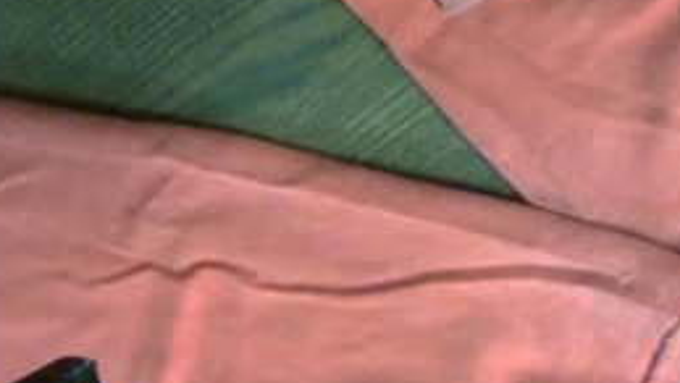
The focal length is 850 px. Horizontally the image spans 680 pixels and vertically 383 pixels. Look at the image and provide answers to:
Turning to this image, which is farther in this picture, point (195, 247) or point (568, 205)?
point (195, 247)

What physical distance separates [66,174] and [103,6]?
4.9 centimetres

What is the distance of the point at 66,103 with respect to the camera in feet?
0.81

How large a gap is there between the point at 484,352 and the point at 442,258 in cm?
3.2

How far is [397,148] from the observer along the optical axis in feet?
0.77

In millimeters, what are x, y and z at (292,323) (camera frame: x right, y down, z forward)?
(-12, 38, 258)

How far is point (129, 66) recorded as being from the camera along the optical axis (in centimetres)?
24.0

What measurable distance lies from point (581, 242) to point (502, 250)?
2.2cm

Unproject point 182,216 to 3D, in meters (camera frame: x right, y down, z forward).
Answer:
(-0.042, 0.006, 0.252)

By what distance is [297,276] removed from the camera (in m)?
0.25

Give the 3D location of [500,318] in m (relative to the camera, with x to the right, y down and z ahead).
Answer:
(0.047, 0.037, 0.247)

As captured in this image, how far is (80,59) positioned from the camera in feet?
0.79

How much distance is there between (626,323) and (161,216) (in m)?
0.14

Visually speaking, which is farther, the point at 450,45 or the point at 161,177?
the point at 161,177

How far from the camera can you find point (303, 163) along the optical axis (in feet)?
0.79

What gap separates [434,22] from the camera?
21.8 centimetres

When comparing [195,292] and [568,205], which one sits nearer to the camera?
[568,205]

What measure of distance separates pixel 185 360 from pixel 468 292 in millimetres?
86

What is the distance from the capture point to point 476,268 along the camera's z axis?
243 millimetres

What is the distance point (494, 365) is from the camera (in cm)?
25.3
